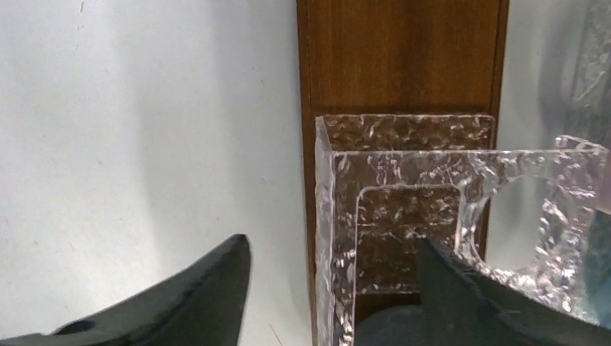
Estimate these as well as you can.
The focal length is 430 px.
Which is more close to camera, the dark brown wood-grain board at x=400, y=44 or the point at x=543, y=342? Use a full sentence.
Between the dark brown wood-grain board at x=400, y=44 and the point at x=543, y=342, the one closer to the camera is the point at x=543, y=342.
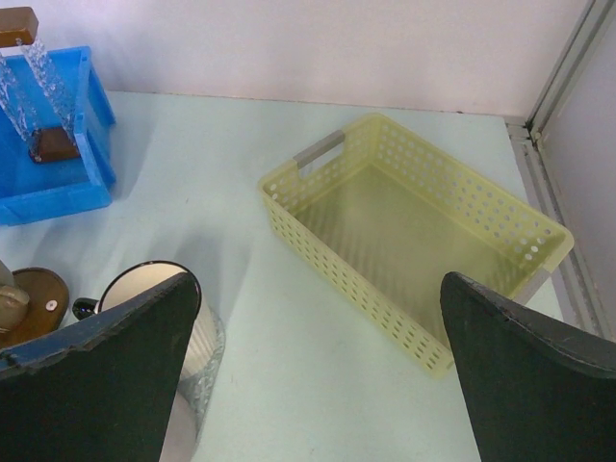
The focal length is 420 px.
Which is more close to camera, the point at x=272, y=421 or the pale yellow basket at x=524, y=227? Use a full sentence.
Between the point at x=272, y=421 and the pale yellow basket at x=524, y=227, the one closer to the camera is the point at x=272, y=421.
